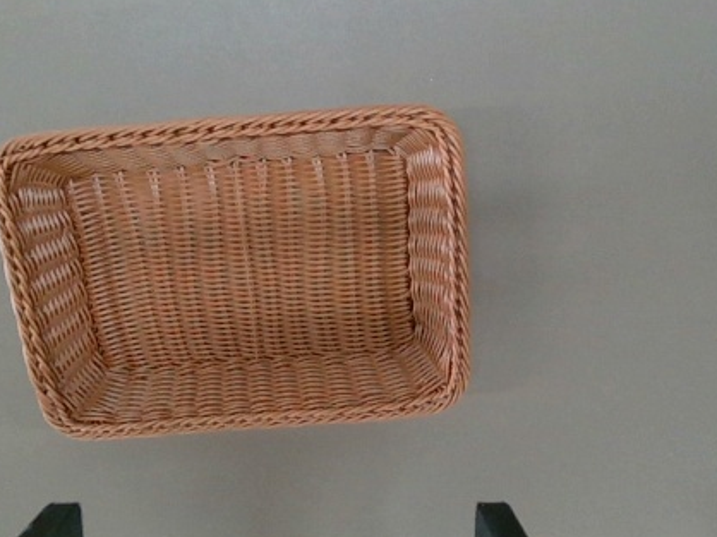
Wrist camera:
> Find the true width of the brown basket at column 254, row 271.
Roughly 237 millimetres
